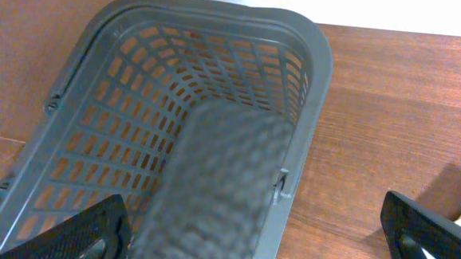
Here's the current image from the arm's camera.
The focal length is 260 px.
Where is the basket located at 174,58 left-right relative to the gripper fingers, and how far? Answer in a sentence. I need to move sideways to line up with the basket located at 174,58, and the move is 13.1 cm left.
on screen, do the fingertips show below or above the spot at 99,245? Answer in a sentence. The fingertips appear above the spot at 99,245 in the image.
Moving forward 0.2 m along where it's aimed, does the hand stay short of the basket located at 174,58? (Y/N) Y
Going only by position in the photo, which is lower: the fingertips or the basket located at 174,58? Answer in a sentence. In the photo, the fingertips appear lower than the basket located at 174,58.
